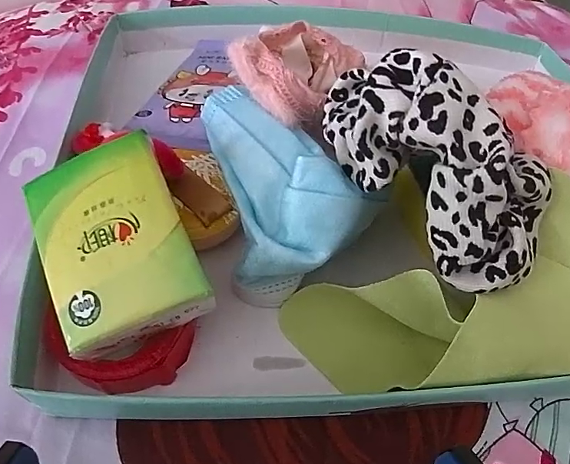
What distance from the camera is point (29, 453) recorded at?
8.6 centimetres

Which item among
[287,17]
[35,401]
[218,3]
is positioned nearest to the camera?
[35,401]

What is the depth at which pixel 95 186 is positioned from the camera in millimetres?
144

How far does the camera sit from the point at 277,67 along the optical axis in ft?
0.58

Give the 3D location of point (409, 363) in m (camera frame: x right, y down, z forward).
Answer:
(0.047, 0.047, 0.166)

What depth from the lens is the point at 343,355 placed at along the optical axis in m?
0.17

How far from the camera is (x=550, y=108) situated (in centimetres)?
15.6

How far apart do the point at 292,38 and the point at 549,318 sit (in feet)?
0.47

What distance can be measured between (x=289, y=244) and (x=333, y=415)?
2.45 inches

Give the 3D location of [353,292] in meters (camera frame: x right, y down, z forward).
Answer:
(0.024, 0.021, 0.163)

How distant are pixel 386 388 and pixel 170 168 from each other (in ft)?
0.38

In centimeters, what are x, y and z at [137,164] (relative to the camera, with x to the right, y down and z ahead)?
(-4.7, -2.3, 14.9)

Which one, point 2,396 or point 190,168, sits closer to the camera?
point 2,396

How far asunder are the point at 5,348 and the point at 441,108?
0.17 meters

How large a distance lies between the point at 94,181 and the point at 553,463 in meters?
0.20

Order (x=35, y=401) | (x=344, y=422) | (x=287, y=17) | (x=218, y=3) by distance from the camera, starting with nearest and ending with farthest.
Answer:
1. (x=35, y=401)
2. (x=344, y=422)
3. (x=287, y=17)
4. (x=218, y=3)

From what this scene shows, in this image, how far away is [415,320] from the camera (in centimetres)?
16.3

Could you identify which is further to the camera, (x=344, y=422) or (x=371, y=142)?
(x=344, y=422)

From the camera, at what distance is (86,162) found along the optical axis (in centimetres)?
14.8

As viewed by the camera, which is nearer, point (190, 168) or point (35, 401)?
point (35, 401)

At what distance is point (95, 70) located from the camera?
0.23m

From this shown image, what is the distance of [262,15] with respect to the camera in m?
0.27

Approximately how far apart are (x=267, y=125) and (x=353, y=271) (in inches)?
2.64
